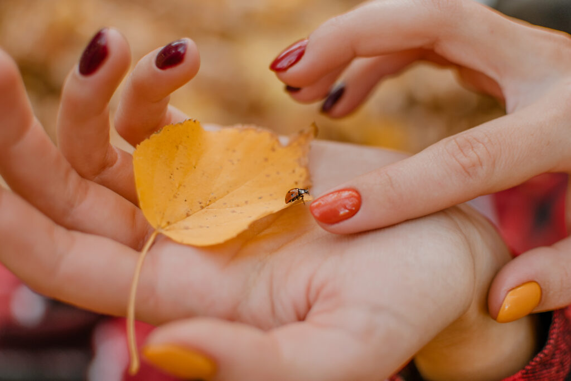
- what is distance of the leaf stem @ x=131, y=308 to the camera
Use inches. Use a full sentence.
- Measured from the camera, the leaf stem @ x=131, y=308 is 6.2 in away.
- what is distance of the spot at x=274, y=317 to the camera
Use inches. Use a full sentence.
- Measured from the camera, the spot at x=274, y=317 is 7.0 in away.
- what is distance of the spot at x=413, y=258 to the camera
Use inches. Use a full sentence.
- Measured from the camera, the spot at x=413, y=258 is 6.9 in away.
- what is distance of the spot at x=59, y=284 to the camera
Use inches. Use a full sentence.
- Measured from the camera, the spot at x=59, y=284 is 6.4 in away.
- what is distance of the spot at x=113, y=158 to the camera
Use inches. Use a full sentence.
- Measured from the camera, the spot at x=113, y=158 is 8.0 in away.
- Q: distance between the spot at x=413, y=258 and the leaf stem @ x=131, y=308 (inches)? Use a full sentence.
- A straight line from the spot at x=413, y=258 to the leaf stem @ x=131, y=308 would be 3.2 in long.
